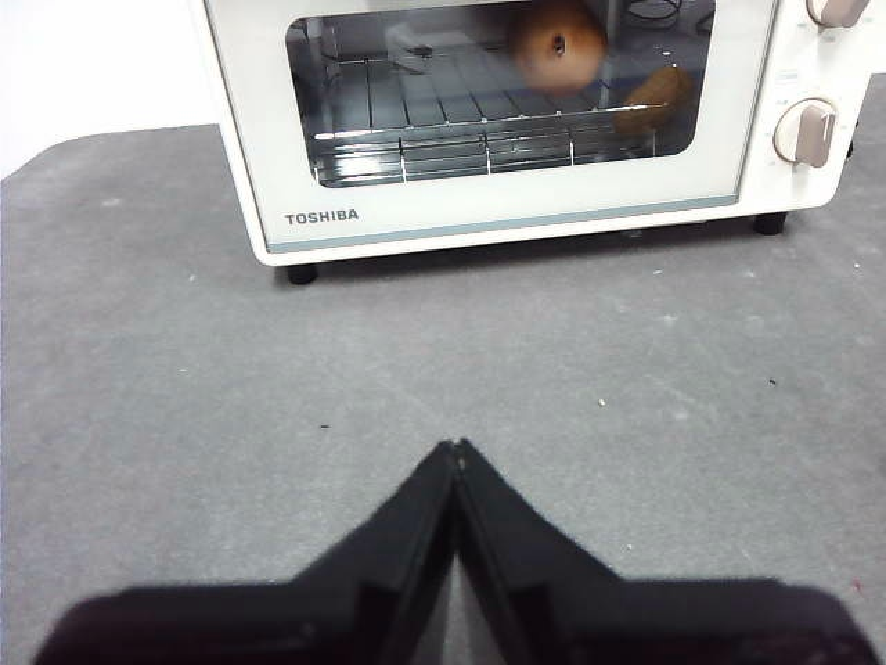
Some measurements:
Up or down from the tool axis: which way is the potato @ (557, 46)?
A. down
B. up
B.
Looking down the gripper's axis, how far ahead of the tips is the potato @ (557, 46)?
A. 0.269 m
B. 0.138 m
A.
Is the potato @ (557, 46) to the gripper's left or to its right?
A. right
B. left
A.
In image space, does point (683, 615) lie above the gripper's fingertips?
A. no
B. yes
A.
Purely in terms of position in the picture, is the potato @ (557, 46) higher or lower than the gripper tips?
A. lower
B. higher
B.
